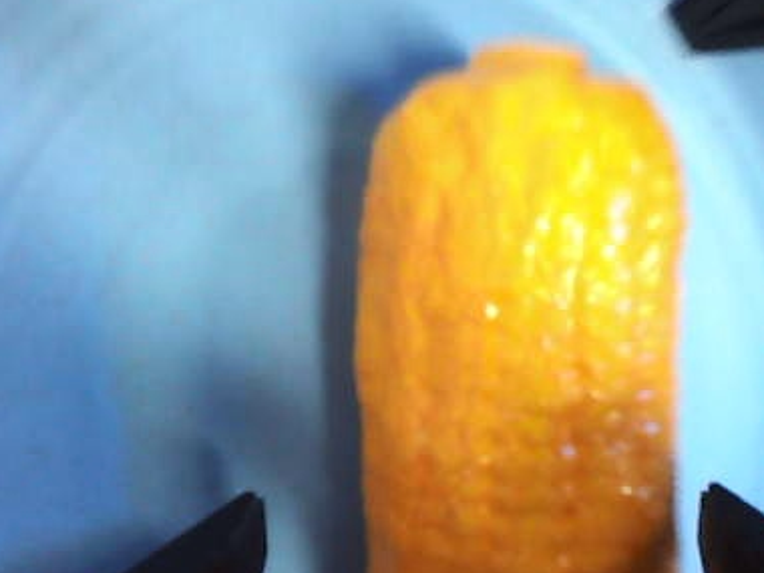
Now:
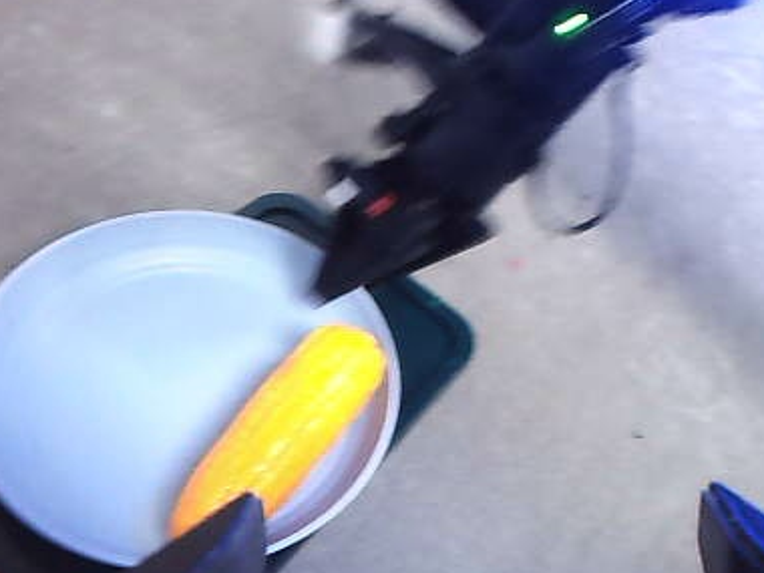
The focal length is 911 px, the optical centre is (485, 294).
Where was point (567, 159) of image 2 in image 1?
out of view
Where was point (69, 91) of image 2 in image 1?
out of view
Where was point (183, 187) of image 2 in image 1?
out of view
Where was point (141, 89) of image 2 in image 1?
out of view
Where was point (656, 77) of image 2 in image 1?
out of view
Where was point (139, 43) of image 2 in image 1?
out of view
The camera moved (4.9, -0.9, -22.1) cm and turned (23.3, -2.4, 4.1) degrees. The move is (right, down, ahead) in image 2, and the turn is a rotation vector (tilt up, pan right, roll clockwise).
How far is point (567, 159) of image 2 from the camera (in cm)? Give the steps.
Match in image 1: out of view, so can't triangulate
Depth by eye ≈ 67.5 cm
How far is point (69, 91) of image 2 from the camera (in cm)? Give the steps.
Match in image 1: out of view, so can't triangulate
Depth by eye ≈ 58.8 cm
